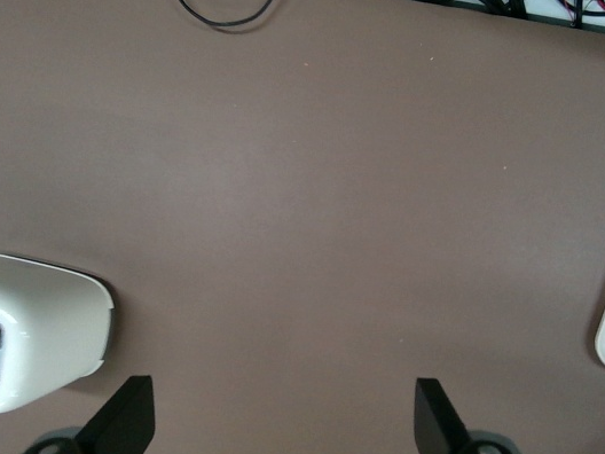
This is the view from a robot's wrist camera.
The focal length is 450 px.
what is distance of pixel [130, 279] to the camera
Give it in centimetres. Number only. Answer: 59.1
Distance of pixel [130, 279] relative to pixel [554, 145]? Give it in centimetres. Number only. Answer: 56.0
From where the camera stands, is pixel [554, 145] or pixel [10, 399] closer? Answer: pixel [10, 399]
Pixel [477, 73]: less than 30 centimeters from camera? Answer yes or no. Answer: no
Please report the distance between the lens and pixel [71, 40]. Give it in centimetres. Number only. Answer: 60.1
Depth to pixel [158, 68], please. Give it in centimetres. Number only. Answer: 58.5
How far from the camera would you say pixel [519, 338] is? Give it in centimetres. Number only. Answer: 52.9
